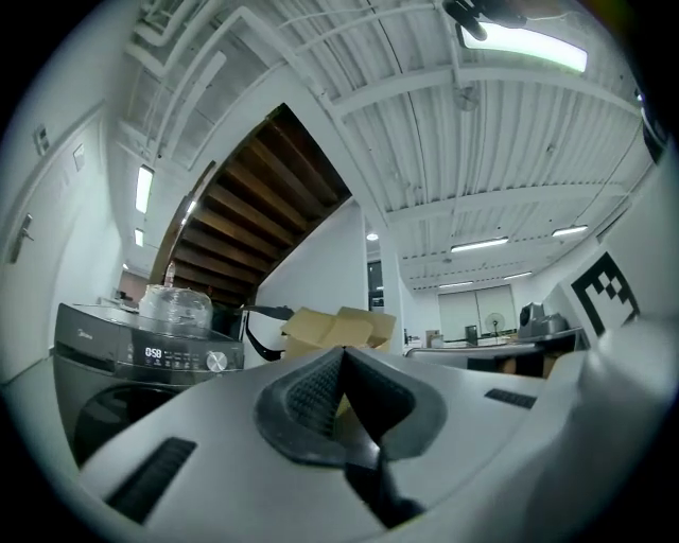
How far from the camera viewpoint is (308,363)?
0.083 metres

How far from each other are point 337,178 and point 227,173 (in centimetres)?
114.9

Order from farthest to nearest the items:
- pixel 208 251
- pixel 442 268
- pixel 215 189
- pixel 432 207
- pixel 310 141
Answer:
pixel 442 268
pixel 432 207
pixel 208 251
pixel 310 141
pixel 215 189

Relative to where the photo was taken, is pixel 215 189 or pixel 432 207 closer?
pixel 215 189

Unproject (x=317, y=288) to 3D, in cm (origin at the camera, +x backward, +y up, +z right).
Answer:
(-180.8, -22.2, -25.9)

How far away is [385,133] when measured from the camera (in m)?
1.226

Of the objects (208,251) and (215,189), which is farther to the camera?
(208,251)

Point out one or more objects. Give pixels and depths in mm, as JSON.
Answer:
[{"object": "dial", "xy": [215, 363], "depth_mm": 361}]

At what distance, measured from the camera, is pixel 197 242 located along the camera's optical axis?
1.337 metres

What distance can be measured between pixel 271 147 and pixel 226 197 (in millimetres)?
623

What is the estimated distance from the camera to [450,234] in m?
2.714

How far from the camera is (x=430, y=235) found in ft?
9.362

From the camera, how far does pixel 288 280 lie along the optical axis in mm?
2064

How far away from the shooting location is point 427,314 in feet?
17.098

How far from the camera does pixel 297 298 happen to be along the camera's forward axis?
74.97 inches

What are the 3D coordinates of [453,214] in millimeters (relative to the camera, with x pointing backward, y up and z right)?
(-1912, 773, 1589)

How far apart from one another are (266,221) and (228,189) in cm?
52.6

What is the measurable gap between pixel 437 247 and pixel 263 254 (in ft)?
11.322
